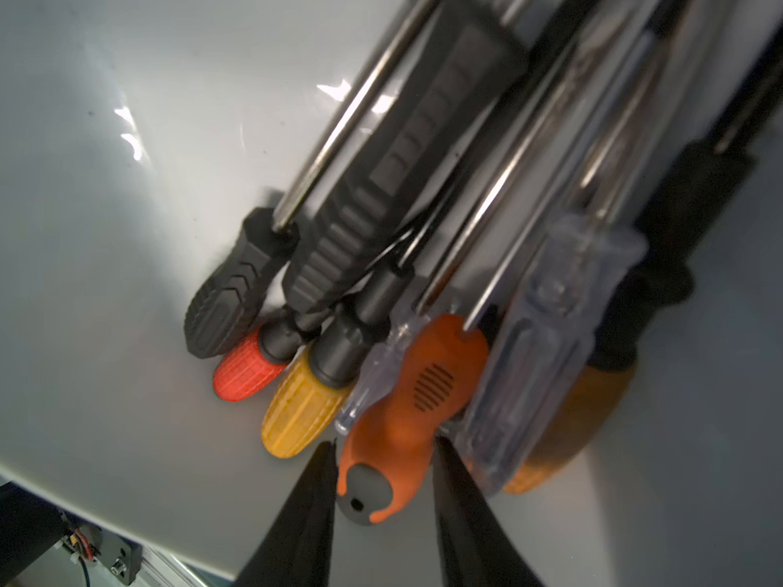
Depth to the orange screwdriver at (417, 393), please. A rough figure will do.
It's roughly 10 cm from the lens.
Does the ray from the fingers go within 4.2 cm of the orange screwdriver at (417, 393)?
yes
